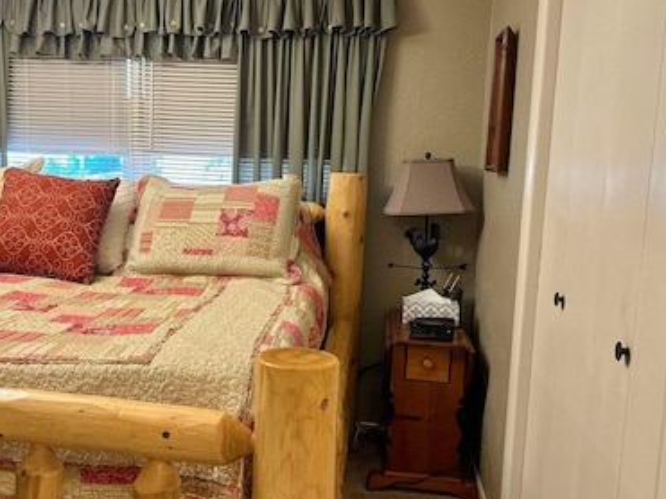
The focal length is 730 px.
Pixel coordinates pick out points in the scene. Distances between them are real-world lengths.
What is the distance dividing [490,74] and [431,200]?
608mm

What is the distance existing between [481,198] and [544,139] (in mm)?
1039

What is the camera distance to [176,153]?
3326 millimetres

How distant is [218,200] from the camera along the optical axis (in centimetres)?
273

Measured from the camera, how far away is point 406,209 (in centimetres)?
295

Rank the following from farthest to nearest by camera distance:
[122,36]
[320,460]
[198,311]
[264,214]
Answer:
1. [122,36]
2. [264,214]
3. [198,311]
4. [320,460]

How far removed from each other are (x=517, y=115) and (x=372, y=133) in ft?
2.95

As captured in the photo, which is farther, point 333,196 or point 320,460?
point 333,196

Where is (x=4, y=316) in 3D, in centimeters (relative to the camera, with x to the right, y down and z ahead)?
(-84, 17, 179)

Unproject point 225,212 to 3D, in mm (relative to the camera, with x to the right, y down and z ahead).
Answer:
(-399, -136, 2680)

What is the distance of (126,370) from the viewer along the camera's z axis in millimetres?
1351

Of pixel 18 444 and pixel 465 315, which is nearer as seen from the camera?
pixel 18 444

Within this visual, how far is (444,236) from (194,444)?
2306mm

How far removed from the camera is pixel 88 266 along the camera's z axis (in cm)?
248

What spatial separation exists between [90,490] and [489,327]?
73.3 inches

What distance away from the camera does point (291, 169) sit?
323 centimetres

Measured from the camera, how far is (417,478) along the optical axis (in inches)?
111

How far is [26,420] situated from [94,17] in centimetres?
247

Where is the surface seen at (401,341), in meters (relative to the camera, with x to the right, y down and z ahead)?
(0.24, 0.34, 2.75)

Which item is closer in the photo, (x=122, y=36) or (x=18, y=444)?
(x=18, y=444)

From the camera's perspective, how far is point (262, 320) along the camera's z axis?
1846mm

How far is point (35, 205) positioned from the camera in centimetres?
253

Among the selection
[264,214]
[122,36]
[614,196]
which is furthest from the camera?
[122,36]
